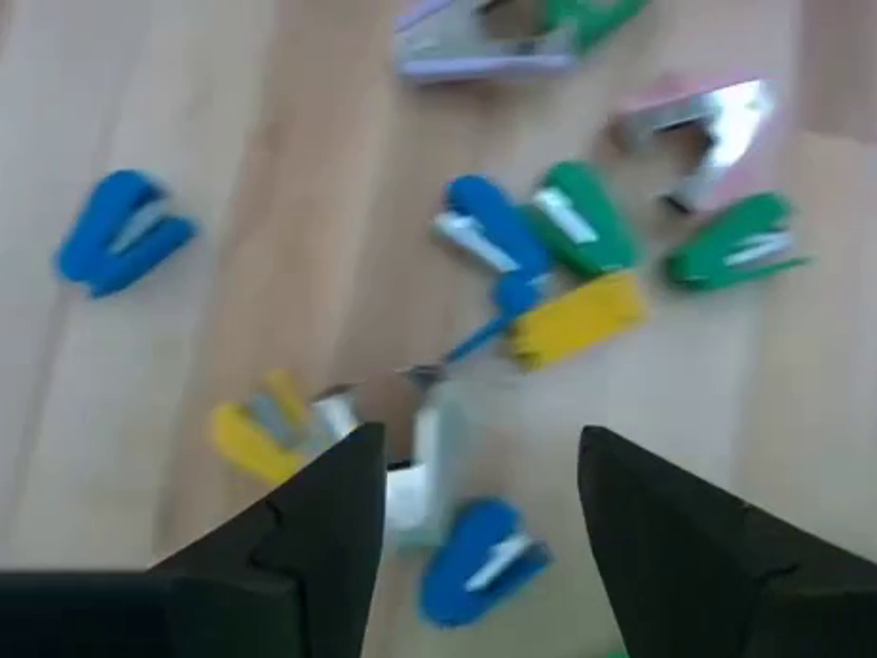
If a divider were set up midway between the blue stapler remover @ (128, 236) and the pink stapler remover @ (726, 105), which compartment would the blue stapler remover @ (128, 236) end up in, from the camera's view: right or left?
left
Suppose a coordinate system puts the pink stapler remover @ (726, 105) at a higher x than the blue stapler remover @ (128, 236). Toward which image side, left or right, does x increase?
right
